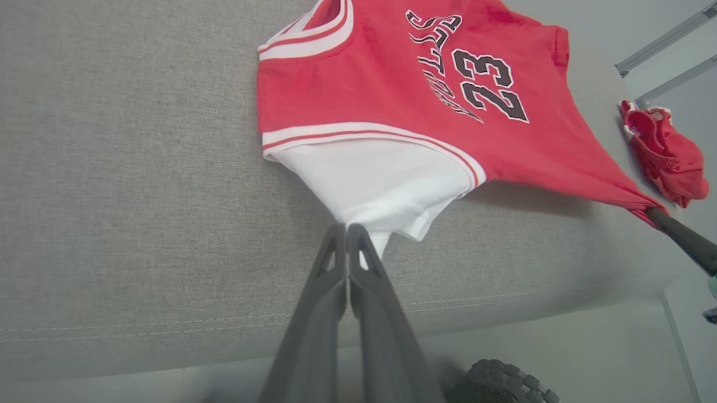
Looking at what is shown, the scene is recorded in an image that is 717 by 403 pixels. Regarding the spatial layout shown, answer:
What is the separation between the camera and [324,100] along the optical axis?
22.3 cm

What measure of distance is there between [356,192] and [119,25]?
8.18 inches

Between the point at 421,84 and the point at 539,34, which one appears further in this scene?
the point at 539,34

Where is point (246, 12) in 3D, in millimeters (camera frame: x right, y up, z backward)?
(-92, 156, -238)

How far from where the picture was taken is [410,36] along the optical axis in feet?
0.928

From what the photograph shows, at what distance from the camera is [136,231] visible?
168 mm

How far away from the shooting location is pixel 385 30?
0.873ft

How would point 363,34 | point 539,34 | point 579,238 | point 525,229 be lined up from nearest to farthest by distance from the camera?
point 363,34, point 525,229, point 579,238, point 539,34

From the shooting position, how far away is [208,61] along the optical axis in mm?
212

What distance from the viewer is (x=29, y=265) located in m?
0.143

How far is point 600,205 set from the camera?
0.368m

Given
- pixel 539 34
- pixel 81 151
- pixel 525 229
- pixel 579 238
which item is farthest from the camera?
pixel 539 34

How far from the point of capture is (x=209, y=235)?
0.604 feet

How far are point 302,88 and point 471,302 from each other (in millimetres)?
230

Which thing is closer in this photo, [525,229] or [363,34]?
[363,34]

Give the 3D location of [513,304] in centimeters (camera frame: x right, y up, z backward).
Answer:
(14.9, -10.0, -27.7)

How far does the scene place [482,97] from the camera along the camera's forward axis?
0.311 metres

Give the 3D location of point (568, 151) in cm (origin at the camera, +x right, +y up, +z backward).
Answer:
(23.1, 5.6, -32.1)

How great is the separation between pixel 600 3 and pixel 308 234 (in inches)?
42.22

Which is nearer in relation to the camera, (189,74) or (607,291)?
(189,74)

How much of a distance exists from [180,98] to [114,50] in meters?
0.054

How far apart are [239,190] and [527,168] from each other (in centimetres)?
23.7

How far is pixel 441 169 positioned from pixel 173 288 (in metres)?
0.177
